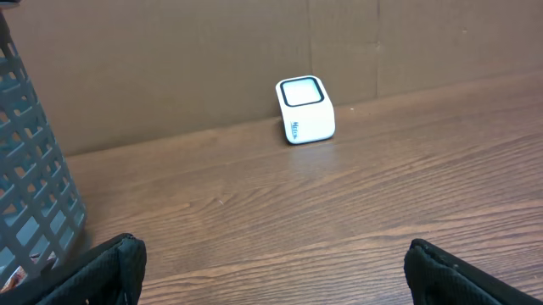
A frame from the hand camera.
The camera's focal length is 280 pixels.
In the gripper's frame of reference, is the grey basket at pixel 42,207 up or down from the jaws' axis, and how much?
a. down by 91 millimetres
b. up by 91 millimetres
a. down by 91 millimetres
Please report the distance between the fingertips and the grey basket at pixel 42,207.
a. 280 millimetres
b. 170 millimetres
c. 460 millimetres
a. 280 millimetres
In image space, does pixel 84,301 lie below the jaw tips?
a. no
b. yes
b. yes
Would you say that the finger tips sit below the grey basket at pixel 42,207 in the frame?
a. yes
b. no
a. yes
